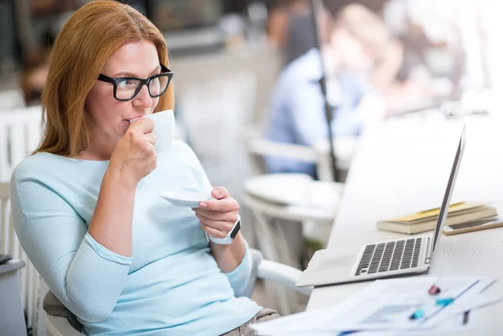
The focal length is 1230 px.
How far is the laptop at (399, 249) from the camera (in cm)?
165.4
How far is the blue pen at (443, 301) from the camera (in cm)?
145.0
